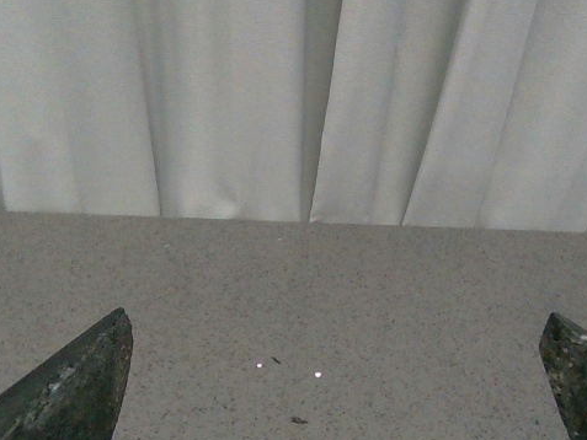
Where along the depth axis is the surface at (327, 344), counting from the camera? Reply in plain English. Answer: The surface at (327, 344) lies at roughly 46.6 centimeters from the camera.
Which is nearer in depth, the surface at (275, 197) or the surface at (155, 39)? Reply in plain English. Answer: Between the surface at (275, 197) and the surface at (155, 39), the one closer to the camera is the surface at (155, 39).
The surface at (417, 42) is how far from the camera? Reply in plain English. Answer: Along the camera's viewing axis, the surface at (417, 42) is 55.2 centimeters out.
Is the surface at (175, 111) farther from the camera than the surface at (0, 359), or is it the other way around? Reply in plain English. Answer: Of the surface at (175, 111) and the surface at (0, 359), the one with the larger depth is the surface at (175, 111).
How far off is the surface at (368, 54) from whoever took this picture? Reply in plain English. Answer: From the lens, the surface at (368, 54) is about 53.9 centimeters away.
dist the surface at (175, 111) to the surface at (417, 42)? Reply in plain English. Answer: Measured point to point, the surface at (175, 111) and the surface at (417, 42) are 28.7 centimeters apart.
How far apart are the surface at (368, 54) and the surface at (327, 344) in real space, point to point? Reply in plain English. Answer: The Euclidean distance from the surface at (368, 54) to the surface at (327, 344) measures 31.1 centimeters.
